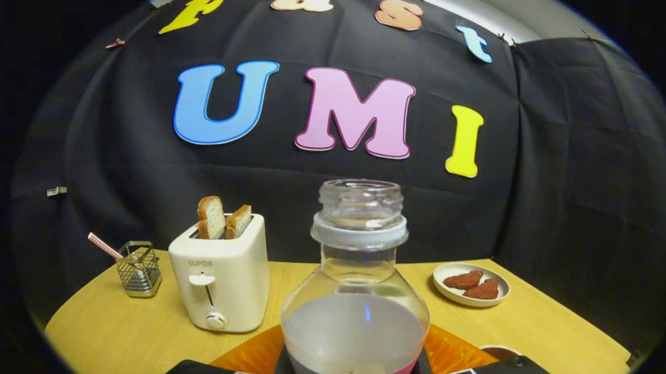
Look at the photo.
[request] what is distance of the spot at 513,301 to the camera
[reply] Approx. 0.361 m
[request] Can you measure the spot at 509,139 to the spot at 200,128?
[reply] Approx. 1.197 m
[request] please estimate depth for the spot at 475,343
[reply] Approx. 0.250 m
[request] Give the depth of the spot at 509,139 relative to the camera.
[reply] Approx. 0.853 m
[request] what depth is the spot at 210,138 at
[reply] Approx. 0.580 m
[request] Depth to the spot at 200,128, please.
[reply] Approx. 0.570 m
[request] For this image, determine the depth of the spot at 418,216.
[reply] Approx. 0.743 m
[request] Camera distance of the spot at 374,269?
[reply] Approx. 0.080 m
